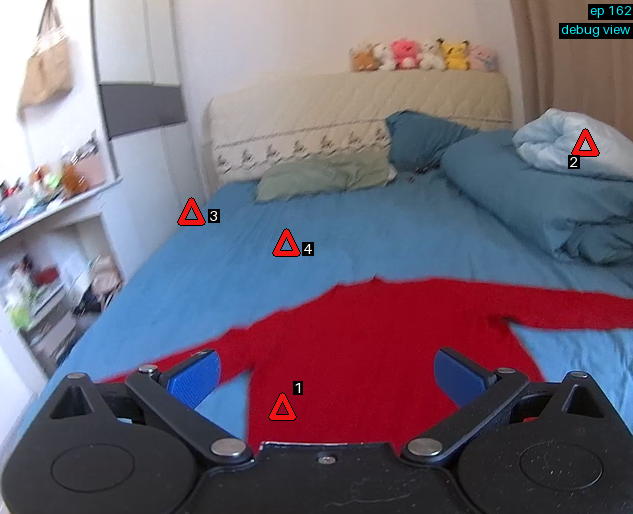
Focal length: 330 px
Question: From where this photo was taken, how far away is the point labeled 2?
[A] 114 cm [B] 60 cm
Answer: [B]

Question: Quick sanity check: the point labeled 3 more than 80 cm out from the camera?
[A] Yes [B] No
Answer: [A]

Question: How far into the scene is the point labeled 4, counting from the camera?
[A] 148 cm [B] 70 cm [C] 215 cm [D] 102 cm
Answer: [D]

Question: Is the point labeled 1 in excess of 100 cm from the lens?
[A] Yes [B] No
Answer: [B]

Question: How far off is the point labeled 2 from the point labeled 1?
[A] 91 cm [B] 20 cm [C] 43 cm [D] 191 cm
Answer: [A]

